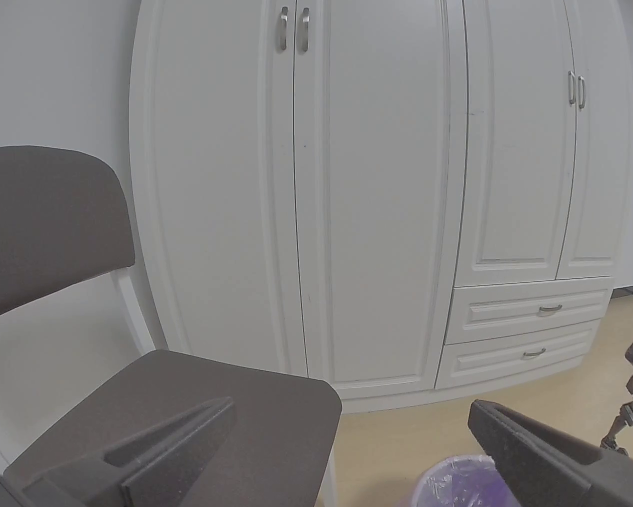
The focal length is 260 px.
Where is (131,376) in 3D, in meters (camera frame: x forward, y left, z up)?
(0.344, 0.304, -0.187)

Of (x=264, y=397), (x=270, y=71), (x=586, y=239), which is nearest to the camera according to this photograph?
(x=264, y=397)

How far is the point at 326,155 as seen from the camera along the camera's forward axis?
546 mm

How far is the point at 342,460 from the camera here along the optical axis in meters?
0.588

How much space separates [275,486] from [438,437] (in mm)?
674

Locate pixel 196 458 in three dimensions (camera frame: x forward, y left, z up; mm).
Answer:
(66, 42, -65)

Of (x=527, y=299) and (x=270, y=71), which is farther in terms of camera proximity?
(x=527, y=299)

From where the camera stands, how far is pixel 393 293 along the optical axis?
62.8 cm

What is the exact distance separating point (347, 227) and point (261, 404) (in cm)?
40.8

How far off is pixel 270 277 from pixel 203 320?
8.79 inches

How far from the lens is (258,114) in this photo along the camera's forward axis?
52.4 centimetres

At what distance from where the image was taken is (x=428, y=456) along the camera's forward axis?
0.553m

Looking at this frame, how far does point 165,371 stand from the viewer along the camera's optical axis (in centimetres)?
36.0

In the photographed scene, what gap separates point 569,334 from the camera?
26.32 inches

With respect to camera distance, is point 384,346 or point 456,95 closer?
point 456,95

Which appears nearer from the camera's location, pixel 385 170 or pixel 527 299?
pixel 385 170

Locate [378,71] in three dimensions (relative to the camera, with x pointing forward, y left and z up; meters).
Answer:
(0.494, -0.124, 0.401)

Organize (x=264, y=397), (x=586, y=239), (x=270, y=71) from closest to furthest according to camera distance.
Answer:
(x=264, y=397) → (x=270, y=71) → (x=586, y=239)

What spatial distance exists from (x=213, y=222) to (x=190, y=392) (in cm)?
37.7

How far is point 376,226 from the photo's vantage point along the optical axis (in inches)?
23.03

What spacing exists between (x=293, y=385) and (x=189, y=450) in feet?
0.993

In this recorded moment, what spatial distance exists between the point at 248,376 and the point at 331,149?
464 millimetres

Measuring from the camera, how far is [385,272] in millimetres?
614
